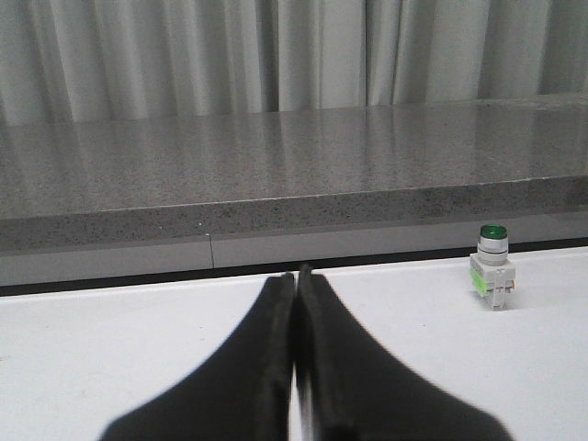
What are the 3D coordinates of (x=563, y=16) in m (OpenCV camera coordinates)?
(0.659, -0.451, 1.112)

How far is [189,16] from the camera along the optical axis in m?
1.00

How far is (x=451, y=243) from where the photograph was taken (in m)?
0.56

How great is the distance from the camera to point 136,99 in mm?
1066

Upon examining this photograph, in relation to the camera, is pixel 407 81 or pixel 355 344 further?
pixel 407 81

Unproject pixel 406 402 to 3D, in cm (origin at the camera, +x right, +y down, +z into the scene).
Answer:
(1.6, 2.8, 6.3)

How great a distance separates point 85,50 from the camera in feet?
3.39

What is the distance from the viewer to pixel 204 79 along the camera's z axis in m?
1.05

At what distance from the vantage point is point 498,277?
431 mm

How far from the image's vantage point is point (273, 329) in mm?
90

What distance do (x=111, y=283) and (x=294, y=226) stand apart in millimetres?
230

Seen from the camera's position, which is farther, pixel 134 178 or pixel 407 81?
pixel 407 81

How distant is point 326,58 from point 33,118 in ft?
2.31

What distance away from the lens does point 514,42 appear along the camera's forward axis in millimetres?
1148

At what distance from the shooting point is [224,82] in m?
1.09

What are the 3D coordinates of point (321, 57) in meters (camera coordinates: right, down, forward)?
(0.062, -0.336, 1.065)

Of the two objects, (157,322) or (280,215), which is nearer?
(157,322)

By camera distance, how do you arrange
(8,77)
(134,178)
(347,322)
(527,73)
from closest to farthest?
(347,322) < (134,178) < (8,77) < (527,73)

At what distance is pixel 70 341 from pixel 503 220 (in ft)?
1.62

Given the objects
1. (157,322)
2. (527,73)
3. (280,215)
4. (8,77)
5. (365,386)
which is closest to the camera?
(365,386)

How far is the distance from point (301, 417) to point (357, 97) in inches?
41.02

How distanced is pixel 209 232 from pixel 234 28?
68.2 cm

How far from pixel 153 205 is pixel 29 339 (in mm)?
176
